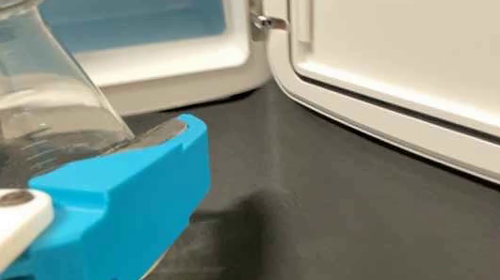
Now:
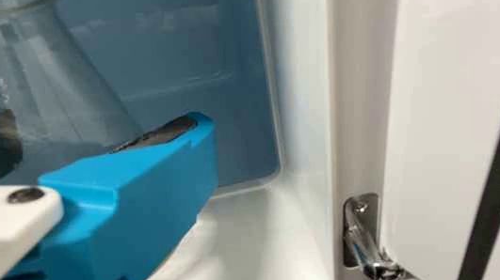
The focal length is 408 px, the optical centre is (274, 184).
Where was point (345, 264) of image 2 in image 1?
[253, 39]
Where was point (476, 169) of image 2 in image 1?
out of view
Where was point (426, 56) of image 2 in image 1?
out of view
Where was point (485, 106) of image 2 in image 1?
out of view
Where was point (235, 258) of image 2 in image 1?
[200, 56]
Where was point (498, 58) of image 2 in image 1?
out of view
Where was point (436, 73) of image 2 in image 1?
out of view
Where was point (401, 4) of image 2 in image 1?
out of view
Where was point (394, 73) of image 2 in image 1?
out of view
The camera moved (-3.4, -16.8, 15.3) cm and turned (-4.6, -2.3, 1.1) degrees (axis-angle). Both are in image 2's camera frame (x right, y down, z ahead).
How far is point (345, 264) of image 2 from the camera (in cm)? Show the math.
Same point in image 1: (253, 39)
Lens distortion: small
Corrected for the turn = (253, 39) rotated by (4.6, 2.3, -1.1) degrees = (266, 1)
Shift in y = 1 - 264 = -263 px
Pixels from centre = 1 - 184 = -183 px
Depth = (focal length × move down - pixels from centre × move ahead) / shift = (408 × (-16.8) - (-183) × 15.3) / (-263) = (-6854.4 - (-2799.9)) / (-263) = -4054.5 / (-263) = 15.4 cm
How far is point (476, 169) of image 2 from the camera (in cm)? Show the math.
Same point in image 1: out of view, so can't triangulate
Depth by eye ≈ 9.1 cm
